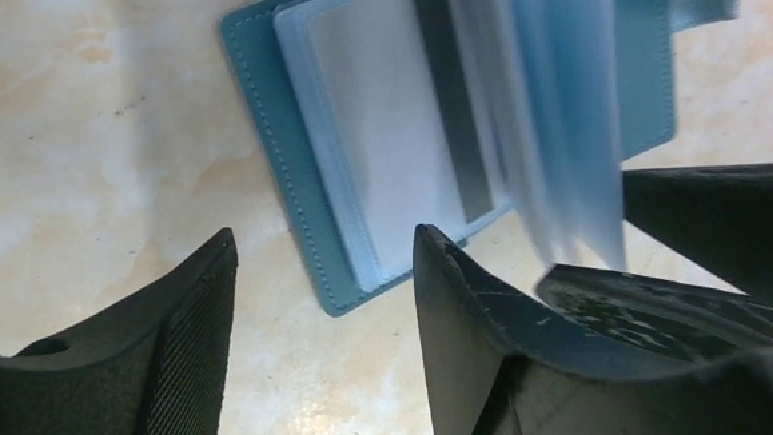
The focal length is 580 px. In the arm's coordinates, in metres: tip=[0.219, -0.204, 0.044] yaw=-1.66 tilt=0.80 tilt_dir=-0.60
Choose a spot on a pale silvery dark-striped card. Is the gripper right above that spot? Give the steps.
Pale silvery dark-striped card: at (374, 139)
Where the gripper would land: (280, 208)
Error right in the picture: about 0.030 m
Error up in the picture: about 0.020 m
Picture right, in the arm's axes = (cos(yaw), sin(yaw)) = (cos(-1.66), sin(-1.66)) = (-0.089, -0.996)
Picture up, in the arm's axes = (-sin(yaw), cos(yaw)) = (0.996, -0.089)
Move = error right * picture right + error up * picture up = 0.030 * (-0.089, -0.996) + 0.020 * (0.996, -0.089) = (0.017, -0.032) m
Goal = tip + move = (0.219, -0.204) + (0.017, -0.032) = (0.236, -0.236) m
Length of the move = sqrt(0.017^2 + (-0.032)^2) = 0.036 m
Lined up (within 0.02 m)? 0.036 >= 0.02, so no
